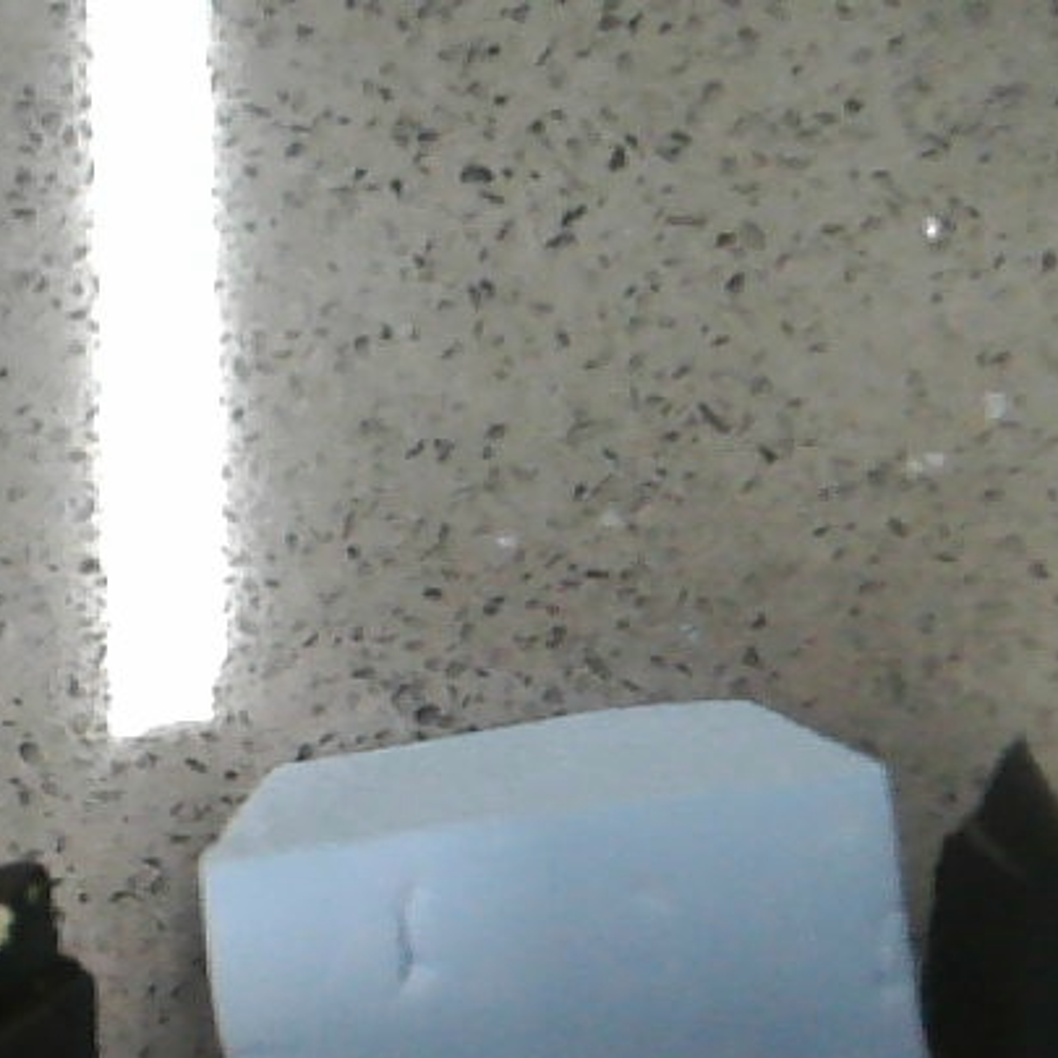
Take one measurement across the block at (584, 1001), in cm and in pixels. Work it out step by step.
Physical size ≈ 5.8 cm
Endpoints: (222, 1041), (910, 967)
Size in the image = √((910 - 222)² + (1041 - 967)²) = 692 px
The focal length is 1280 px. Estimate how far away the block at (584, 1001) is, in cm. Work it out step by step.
Distance = focal length × physical size / size in the image = 1280 × 5.8 / 692 = 10.7 cm
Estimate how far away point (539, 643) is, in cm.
16.6
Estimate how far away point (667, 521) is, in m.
0.17
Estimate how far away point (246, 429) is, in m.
0.16
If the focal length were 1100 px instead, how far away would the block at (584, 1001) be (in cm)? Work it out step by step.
Distance = focal length × physical size / size in the image = 1100 × 5.8 / 692 = 9.2 cm
